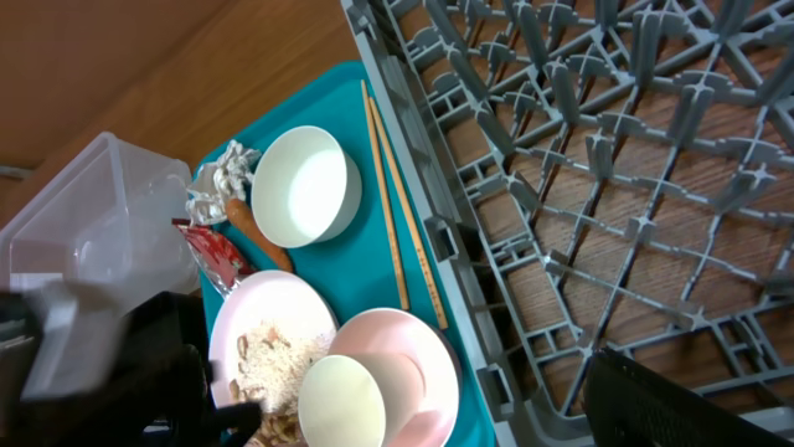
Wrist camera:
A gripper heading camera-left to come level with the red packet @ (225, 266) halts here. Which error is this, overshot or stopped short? stopped short
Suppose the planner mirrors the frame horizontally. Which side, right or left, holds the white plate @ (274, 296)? right
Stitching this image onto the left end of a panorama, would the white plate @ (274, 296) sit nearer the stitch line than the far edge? no
